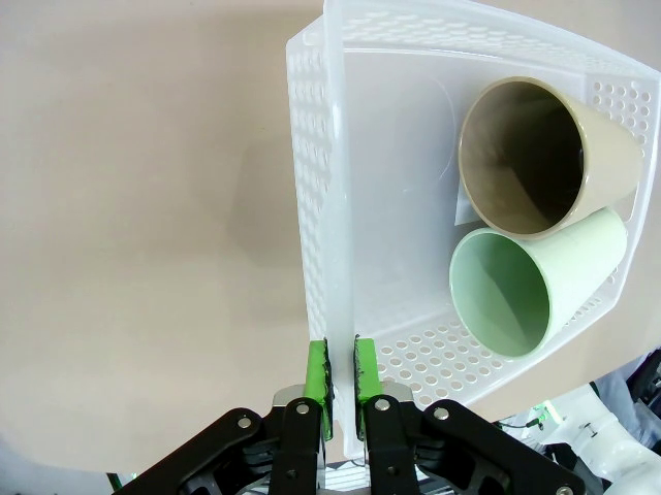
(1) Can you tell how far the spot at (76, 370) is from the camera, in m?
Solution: 0.263 metres
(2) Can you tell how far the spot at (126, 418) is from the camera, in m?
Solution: 0.297 metres
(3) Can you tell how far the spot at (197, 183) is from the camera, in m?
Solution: 0.221 metres
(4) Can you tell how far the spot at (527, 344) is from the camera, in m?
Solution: 0.205 metres
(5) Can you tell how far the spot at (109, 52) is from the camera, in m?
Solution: 0.171 metres
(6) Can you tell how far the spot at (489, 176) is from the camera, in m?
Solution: 0.216 metres
